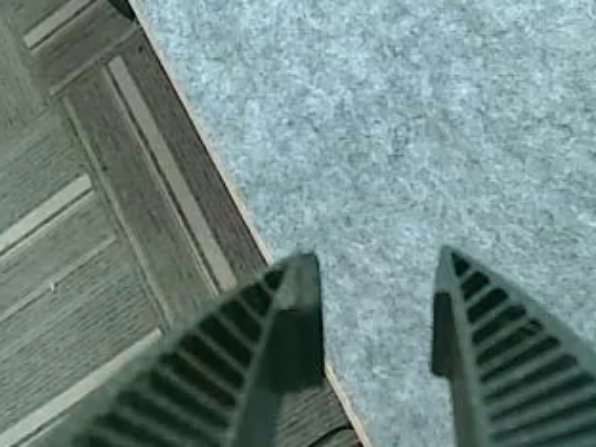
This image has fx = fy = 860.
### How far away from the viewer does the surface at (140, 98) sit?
Looks like 45.0 inches.

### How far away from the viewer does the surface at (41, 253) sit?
Depth: 46.3 inches.

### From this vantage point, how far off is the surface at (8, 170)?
Around 47.7 inches.

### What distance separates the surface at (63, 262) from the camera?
About 45.7 inches from the camera.

